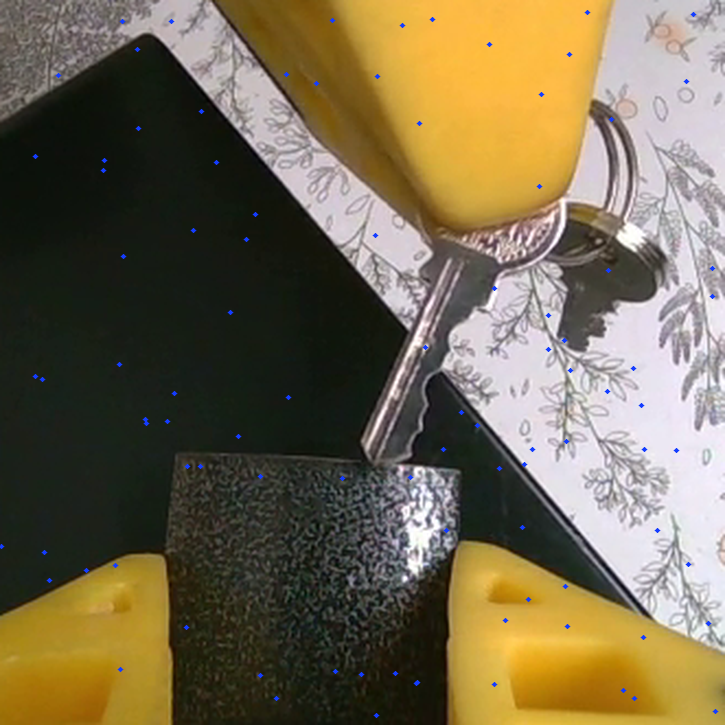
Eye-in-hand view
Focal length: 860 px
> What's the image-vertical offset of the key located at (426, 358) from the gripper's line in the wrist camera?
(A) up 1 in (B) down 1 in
(A) up 1 in
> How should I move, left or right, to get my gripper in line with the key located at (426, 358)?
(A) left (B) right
(B) right
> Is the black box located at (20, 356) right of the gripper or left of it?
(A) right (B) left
(B) left
